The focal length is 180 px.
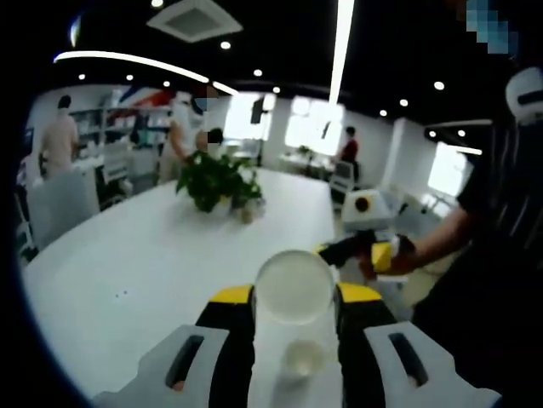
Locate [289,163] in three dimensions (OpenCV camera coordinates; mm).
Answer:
(337, -767, 3334)

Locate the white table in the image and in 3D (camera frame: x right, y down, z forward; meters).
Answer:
(152, 263), at (-0.399, 0.190, 0.482)

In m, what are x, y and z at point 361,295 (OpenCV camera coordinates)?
(0.049, 0.052, 0.083)

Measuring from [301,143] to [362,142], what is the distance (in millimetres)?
1745

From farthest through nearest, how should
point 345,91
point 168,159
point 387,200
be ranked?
point 345,91 > point 168,159 > point 387,200

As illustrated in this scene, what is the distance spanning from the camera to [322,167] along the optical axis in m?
3.09

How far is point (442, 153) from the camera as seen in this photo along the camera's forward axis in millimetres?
3208

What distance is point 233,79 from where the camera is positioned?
4262 mm

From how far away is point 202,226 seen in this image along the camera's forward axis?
0.76m

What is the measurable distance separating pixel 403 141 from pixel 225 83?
5335mm

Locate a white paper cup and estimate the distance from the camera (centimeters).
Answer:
[294,287], 10.7 centimeters

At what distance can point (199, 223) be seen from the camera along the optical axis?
2.521 ft

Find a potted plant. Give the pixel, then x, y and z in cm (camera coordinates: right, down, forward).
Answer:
[216, 180], at (-21.7, -9.3, 68.8)

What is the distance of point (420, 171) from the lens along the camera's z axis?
12.060 feet

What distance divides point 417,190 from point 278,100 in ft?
15.64

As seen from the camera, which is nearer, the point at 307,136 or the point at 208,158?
the point at 208,158

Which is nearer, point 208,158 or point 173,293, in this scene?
point 173,293

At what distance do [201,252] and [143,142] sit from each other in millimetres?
3951

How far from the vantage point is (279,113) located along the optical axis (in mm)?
4823

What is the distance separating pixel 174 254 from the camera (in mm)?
551
